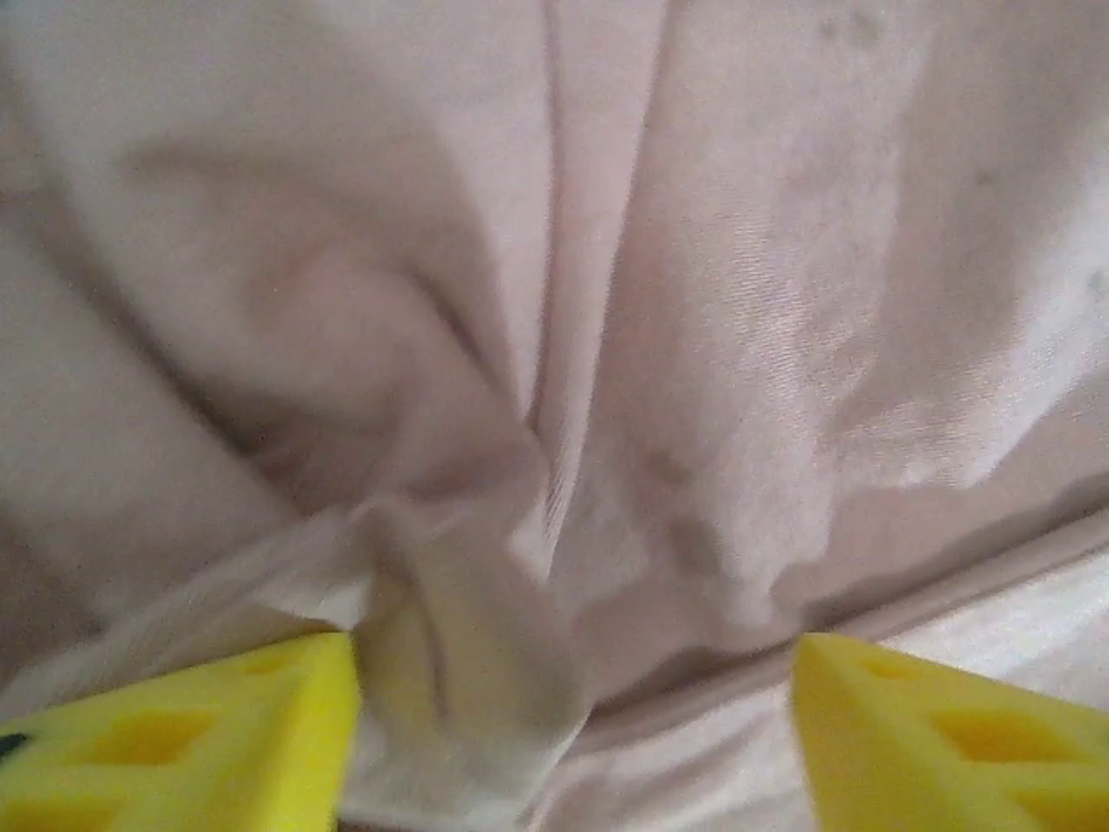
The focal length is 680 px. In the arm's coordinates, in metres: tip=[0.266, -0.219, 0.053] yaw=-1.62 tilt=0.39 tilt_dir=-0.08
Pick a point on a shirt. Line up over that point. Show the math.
Shirt: at (453, 643)
Where the gripper would land: (572, 672)
Error right in the image ≈ -0.015 m
Error up in the image ≈ 0.007 m
Image right, in the arm's axes = (cos(yaw), sin(yaw)) = (cos(-1.62), sin(-1.62)) = (-0.049, -0.999)
Image up, in the arm's axes = (-sin(yaw), cos(yaw)) = (0.999, -0.049)
Move = error right * image right + error up * image up = -0.015 * (-0.049, -0.999) + 0.007 * (0.999, -0.049) = (0.008, 0.015) m
New position = tip + move = (0.266, -0.219) + (0.008, 0.015) = (0.274, -0.204) m
Length of the move = sqrt(0.008^2 + 0.015^2) = 0.017 m
Lined up before moving (within 0.02 m)? 0.017 < 0.02, so yes
